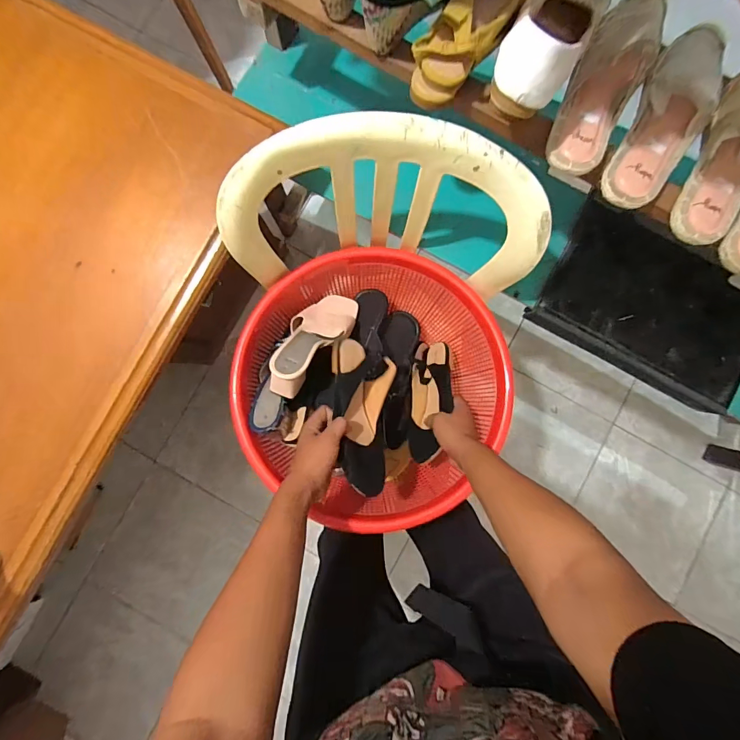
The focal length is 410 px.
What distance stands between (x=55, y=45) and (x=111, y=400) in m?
0.510

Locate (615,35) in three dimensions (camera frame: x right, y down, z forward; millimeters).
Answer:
(298, -410, 466)

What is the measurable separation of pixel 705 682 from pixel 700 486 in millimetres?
1278

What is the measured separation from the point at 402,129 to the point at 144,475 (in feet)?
4.103

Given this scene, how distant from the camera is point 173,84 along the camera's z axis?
1.770 feet

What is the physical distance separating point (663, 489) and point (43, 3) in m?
1.769

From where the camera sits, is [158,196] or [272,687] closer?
[272,687]

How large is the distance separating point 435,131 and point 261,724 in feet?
1.955

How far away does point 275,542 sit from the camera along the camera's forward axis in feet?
1.505

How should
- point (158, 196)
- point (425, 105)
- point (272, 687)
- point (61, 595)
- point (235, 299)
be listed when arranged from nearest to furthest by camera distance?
point (272, 687)
point (425, 105)
point (158, 196)
point (235, 299)
point (61, 595)

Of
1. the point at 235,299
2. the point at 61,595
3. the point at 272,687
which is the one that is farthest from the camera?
the point at 61,595

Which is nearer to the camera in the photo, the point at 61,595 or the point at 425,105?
the point at 425,105

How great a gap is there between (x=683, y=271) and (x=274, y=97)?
0.778 metres

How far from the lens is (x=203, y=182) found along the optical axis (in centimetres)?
54.5

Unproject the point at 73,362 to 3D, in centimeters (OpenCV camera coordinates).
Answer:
(-40.0, -1.4, 54.4)

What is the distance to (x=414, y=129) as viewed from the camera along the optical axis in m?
0.452

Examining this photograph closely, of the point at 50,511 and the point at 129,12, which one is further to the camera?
the point at 129,12

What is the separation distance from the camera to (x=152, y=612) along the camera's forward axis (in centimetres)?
128.2

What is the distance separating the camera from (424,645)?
0.522 meters

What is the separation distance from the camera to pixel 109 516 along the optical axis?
1261 mm

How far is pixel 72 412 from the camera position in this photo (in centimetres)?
54.4

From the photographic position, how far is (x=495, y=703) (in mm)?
366

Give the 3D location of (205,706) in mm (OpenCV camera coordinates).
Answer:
(-128, 257, 339)
